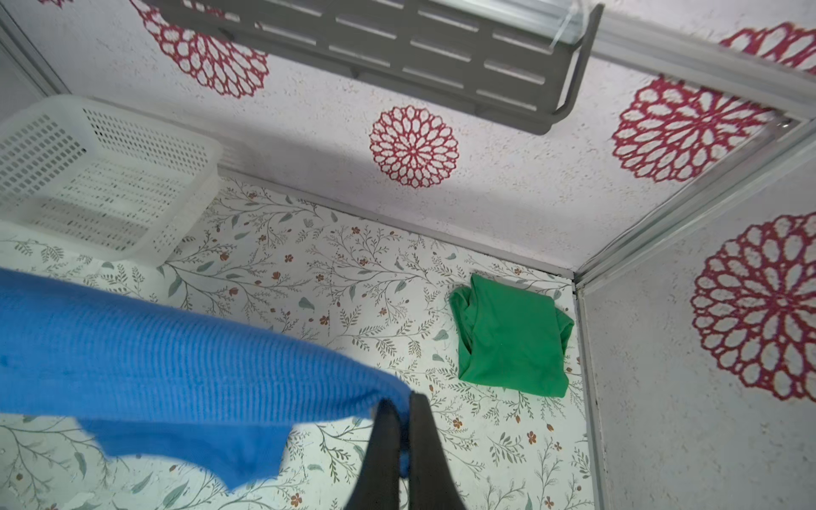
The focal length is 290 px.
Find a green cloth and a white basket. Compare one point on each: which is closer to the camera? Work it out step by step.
Green cloth: at (514, 328), depth ≈ 52.4 cm
White basket: at (109, 177), depth ≈ 59.0 cm
Compare the depths: 52.4 < 59.0
Closer: green cloth
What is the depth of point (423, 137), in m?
0.509
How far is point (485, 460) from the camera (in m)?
0.451
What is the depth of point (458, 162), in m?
0.533
